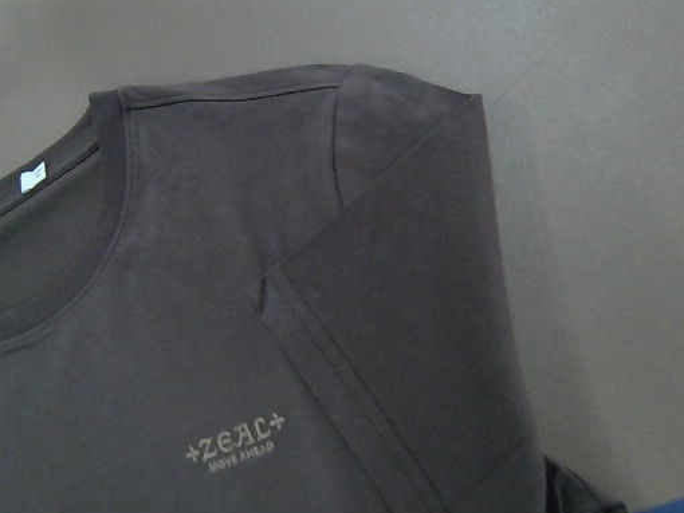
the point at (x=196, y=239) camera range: 32.1 cm
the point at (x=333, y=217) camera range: 30.0 cm
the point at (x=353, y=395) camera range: 28.0 cm
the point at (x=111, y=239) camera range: 33.7 cm
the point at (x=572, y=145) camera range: 27.4 cm
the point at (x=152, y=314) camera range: 32.0 cm
